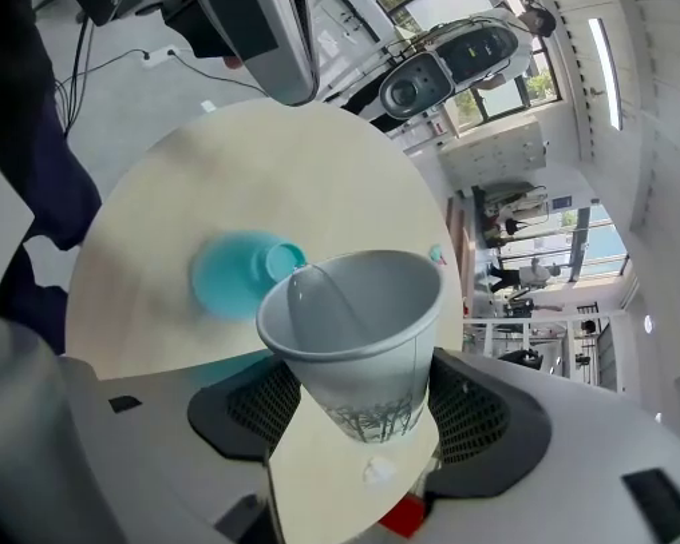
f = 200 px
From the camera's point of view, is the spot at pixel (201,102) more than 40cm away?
Yes.
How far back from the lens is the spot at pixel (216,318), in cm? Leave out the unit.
19.3
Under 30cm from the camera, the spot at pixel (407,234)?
No.
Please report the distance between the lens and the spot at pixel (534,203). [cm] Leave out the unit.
278.5
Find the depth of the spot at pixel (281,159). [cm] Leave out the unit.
25.7
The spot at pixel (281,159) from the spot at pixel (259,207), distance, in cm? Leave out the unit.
8.4
